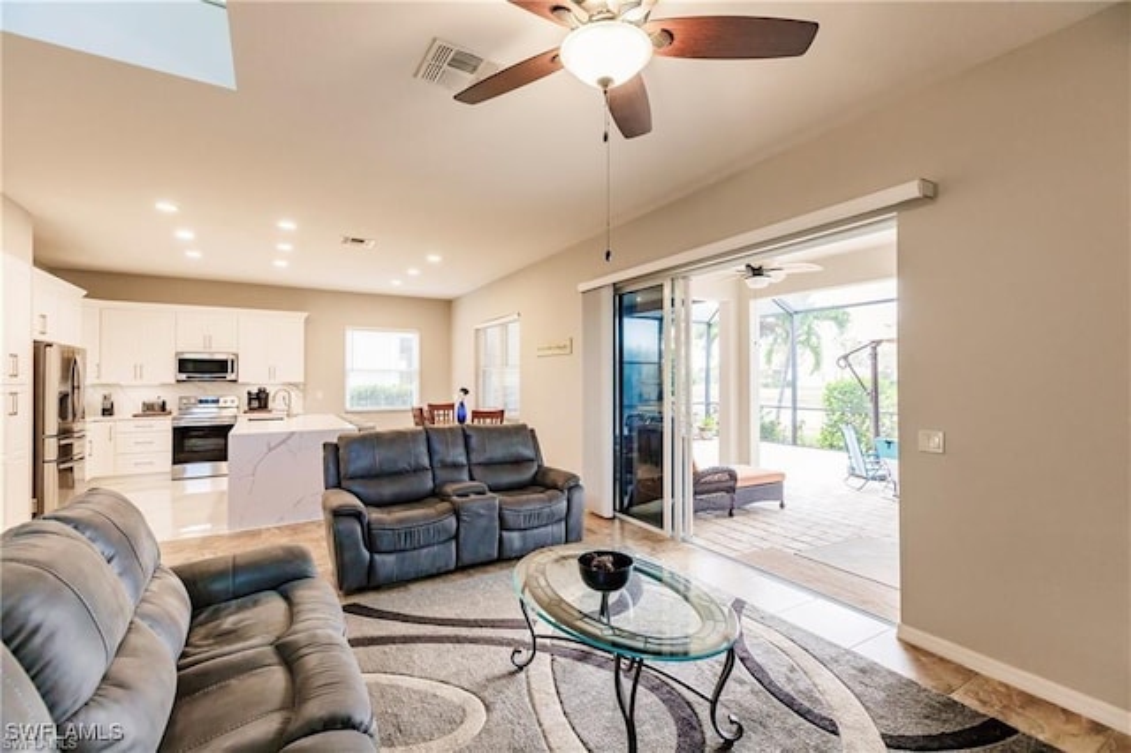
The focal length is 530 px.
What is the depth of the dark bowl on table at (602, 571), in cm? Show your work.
Edge pixels: (577, 563), (633, 563)
True size ≈ 23.9 cm
Apparent size = 633 − 577 = 56 px
Depth = focal length × true size / apparent size = 530 × 23.9 / 56 = 226.2 cm
